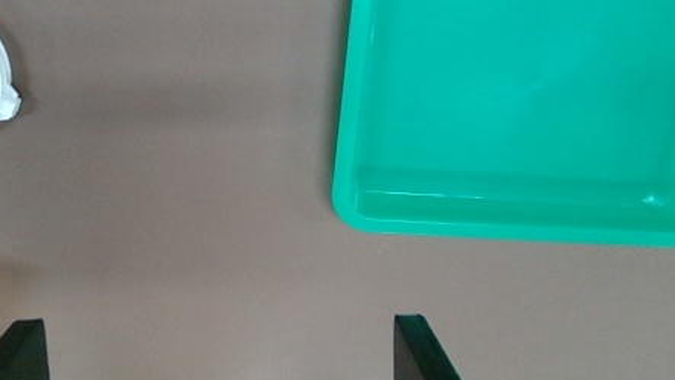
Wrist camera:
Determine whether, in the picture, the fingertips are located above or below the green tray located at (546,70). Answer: Below
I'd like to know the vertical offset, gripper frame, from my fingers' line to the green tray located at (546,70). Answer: 56 millimetres up
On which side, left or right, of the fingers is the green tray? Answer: Right
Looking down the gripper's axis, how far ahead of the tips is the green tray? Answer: Approx. 328 millimetres
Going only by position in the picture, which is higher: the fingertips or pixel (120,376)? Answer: The fingertips
